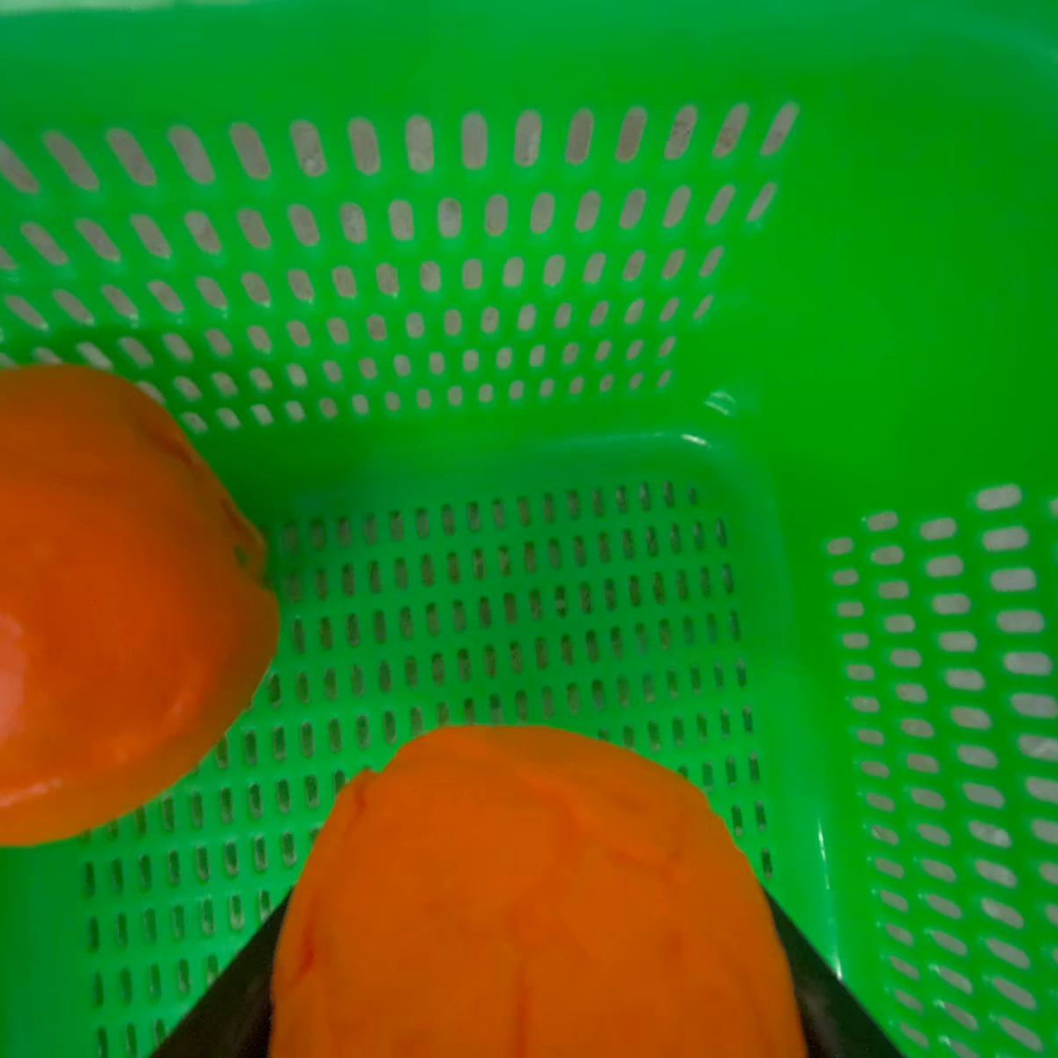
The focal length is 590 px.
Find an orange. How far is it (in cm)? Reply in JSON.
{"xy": [527, 905], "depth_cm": 6.0}
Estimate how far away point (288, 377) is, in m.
0.122
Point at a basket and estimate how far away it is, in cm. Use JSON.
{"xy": [780, 383], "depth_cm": 13.6}
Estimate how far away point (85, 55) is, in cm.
6.6
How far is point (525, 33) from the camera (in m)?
0.071
